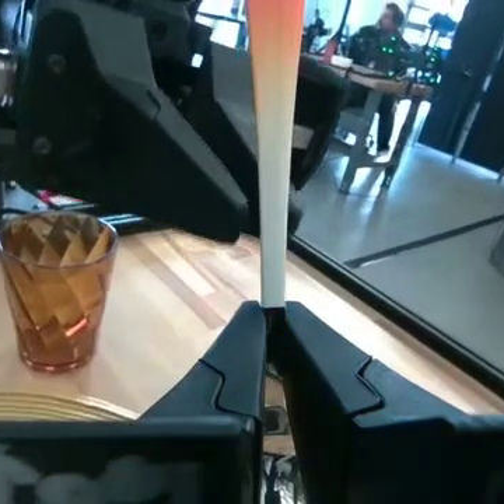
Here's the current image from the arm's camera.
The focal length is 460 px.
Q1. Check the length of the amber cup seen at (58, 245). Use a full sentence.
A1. The longest visible dimension of the amber cup seen at (58, 245) is 13.0cm.

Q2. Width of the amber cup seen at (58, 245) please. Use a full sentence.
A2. Measured across, the amber cup seen at (58, 245) comes to 7.5cm.

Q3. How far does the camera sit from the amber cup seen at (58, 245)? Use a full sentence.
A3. Measured from the camera, the amber cup seen at (58, 245) is 38.3cm away.

